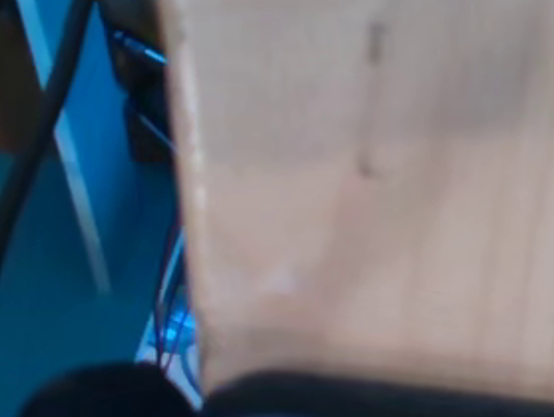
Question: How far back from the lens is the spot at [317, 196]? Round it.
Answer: Approximately 13 cm.

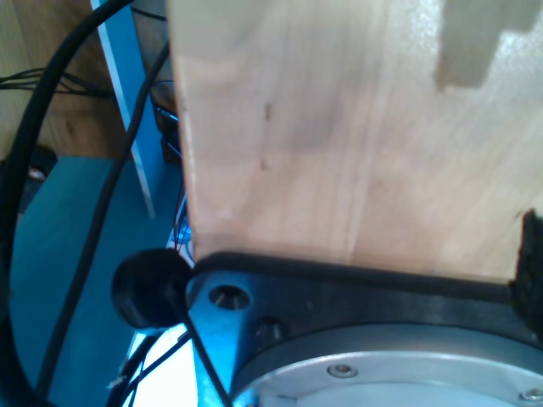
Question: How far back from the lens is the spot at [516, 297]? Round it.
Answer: Approximately 13 cm.

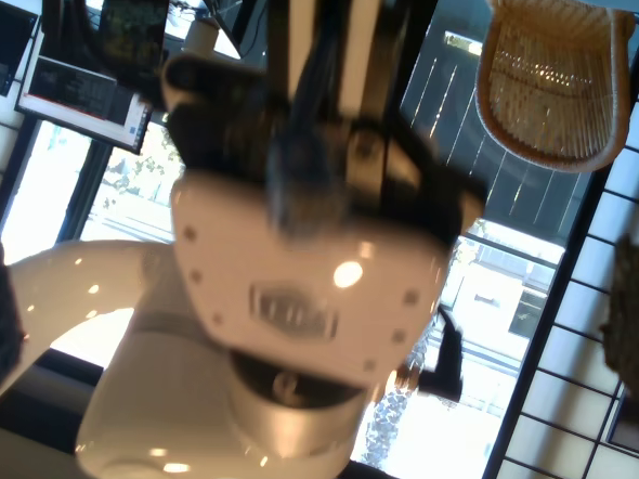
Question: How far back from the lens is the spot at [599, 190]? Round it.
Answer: Approximately 223 cm.

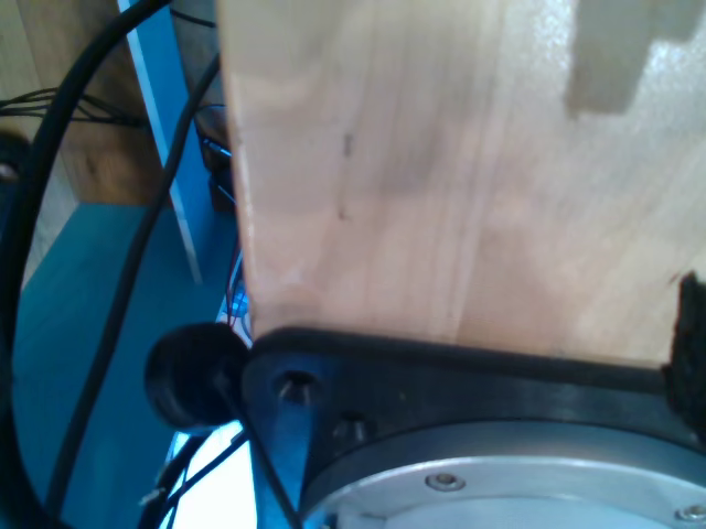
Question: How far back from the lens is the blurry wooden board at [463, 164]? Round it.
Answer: Approximately 11 cm.

